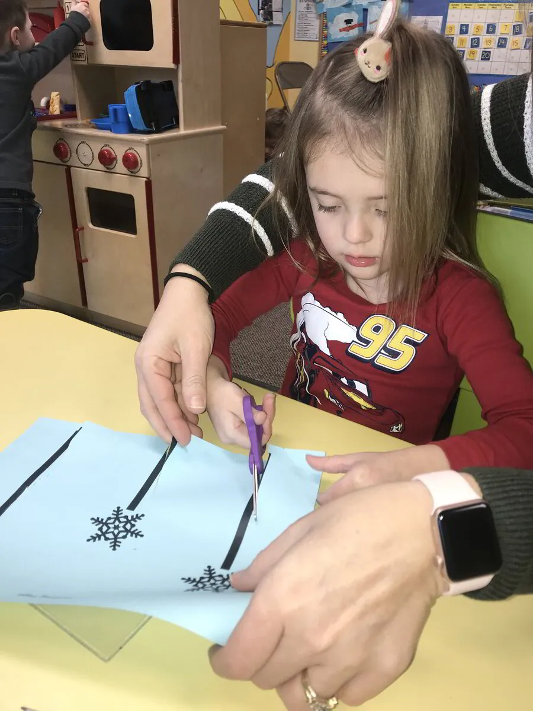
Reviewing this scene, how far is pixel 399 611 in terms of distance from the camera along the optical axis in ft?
1.01

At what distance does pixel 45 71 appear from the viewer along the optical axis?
1673 millimetres

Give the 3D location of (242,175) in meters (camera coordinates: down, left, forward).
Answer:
(-0.75, 0.10, 2.25)

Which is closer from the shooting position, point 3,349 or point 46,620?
point 46,620

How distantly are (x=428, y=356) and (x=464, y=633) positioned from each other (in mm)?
389

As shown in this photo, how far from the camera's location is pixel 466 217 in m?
0.65

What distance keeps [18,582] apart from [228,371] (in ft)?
1.14

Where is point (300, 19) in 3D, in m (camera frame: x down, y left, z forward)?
(-1.92, -0.19, 3.09)

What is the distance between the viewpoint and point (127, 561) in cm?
42

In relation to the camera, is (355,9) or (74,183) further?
(355,9)

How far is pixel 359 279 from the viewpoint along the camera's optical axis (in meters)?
0.74

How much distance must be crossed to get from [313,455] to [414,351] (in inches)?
10.3

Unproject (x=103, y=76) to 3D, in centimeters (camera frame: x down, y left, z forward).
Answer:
(-99, 58, 192)

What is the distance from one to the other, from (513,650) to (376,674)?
0.12 m

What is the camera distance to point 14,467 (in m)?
0.51

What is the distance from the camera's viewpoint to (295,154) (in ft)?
2.15

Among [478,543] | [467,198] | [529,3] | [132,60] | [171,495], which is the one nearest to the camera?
[478,543]

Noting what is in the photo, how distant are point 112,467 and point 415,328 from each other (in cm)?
41

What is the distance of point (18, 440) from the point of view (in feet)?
1.81

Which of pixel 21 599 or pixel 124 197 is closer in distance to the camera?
pixel 21 599

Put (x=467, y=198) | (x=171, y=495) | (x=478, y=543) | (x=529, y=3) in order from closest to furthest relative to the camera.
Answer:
(x=478, y=543)
(x=171, y=495)
(x=467, y=198)
(x=529, y=3)

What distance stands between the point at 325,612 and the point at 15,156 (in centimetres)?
175

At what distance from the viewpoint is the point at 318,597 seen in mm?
293
